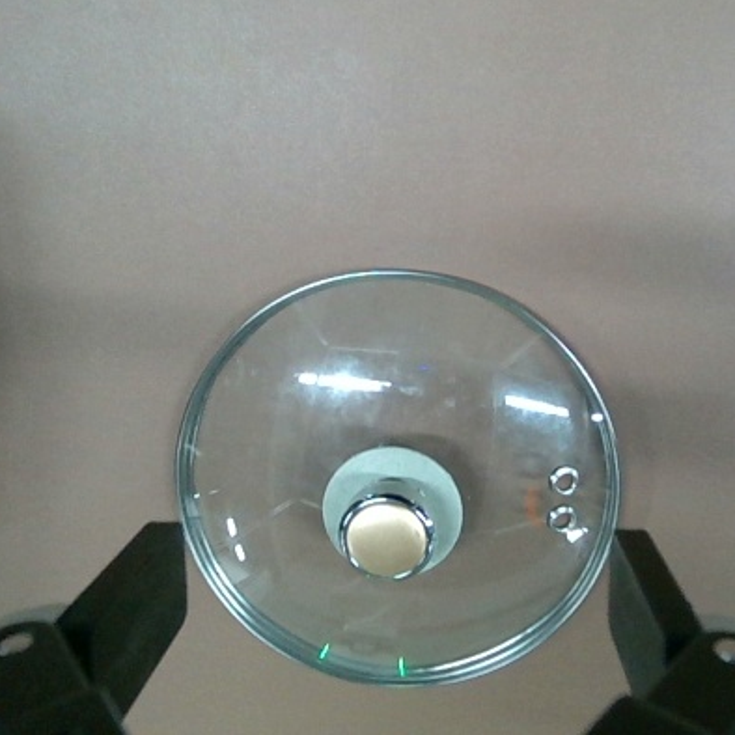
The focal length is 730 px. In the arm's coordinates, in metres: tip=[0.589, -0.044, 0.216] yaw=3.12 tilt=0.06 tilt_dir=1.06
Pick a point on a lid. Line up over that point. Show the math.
Lid: at (402, 381)
Where the gripper would land: (437, 354)
Offset right in the picture ≈ -0.020 m
Offset up in the picture ≈ -0.014 m
Picture right, in the arm's axes = (cos(yaw), sin(yaw)) = (cos(3.12), sin(3.12)) = (-1.000, 0.022)
Picture up, in the arm's axes = (-sin(yaw), cos(yaw)) = (-0.022, -1.000)
Move = offset right × picture right + offset up × picture up = -0.020 × (-1.000, 0.022) + (-0.014) × (-0.022, -1.000) = (0.020, 0.014) m
New position = tip + move = (0.589, -0.044) + (0.020, 0.014) = (0.609, -0.030) m
Length of the move = √(0.020² + 0.014²) = 0.024 m
Lined up already (within 0.02 m)? 0.024 ≥ 0.02, so no
